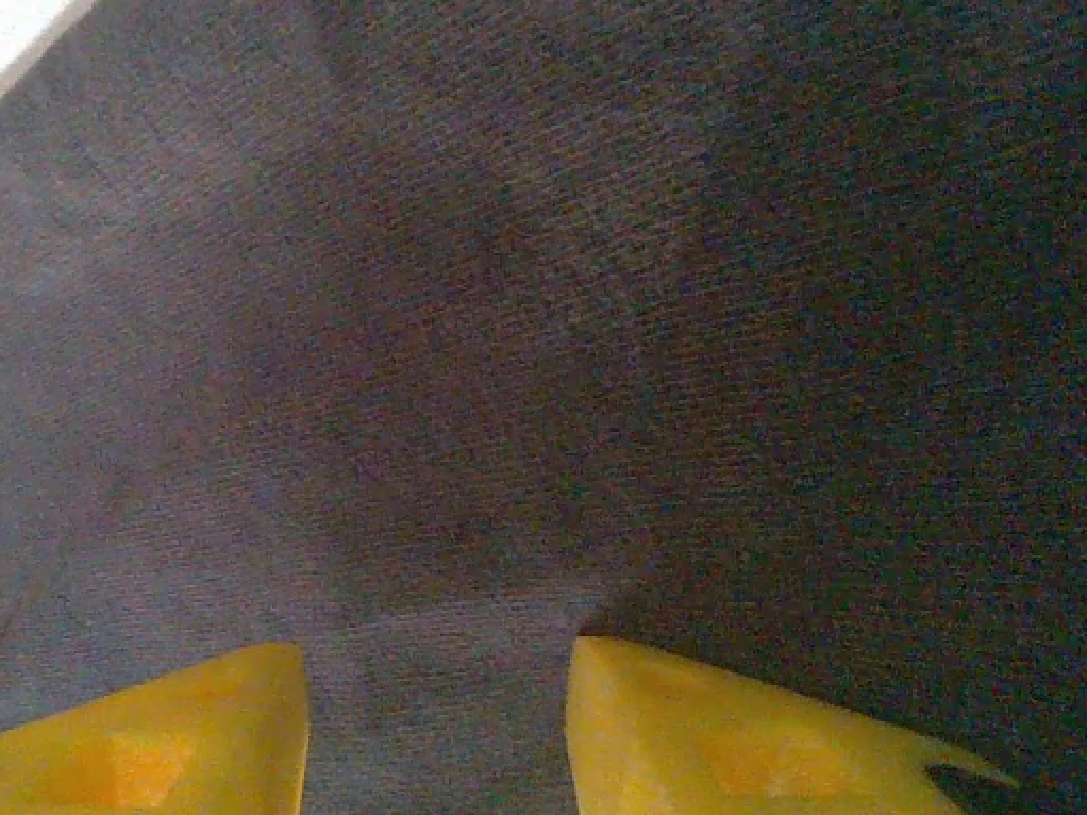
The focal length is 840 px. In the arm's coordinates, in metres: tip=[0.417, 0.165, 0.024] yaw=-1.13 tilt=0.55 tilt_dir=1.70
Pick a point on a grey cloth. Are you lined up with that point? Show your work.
Grey cloth: at (492, 258)
Spot straight below the gripper: (471, 648)
Error right in the image ≈ 0.003 m
Error up in the image ≈ 0.046 m
Image right, in the arm's axes = (cos(yaw), sin(yaw)) = (cos(-1.13), sin(-1.13)) = (0.427, -0.904)
Image up, in the arm's axes = (-sin(yaw), cos(yaw)) = (0.904, 0.427)
Move = error right × image right + error up × image up = 0.003 × (0.427, -0.904) + 0.046 × (0.904, 0.427) = (0.043, 0.017) m
New position = tip + move = (0.417, 0.165) + (0.043, 0.017) = (0.460, 0.182) m
Distance to move = √(0.043² + 0.017²) = 0.046 m
Lined up (within 0.02 m)? 0.046 ≥ 0.02, so no
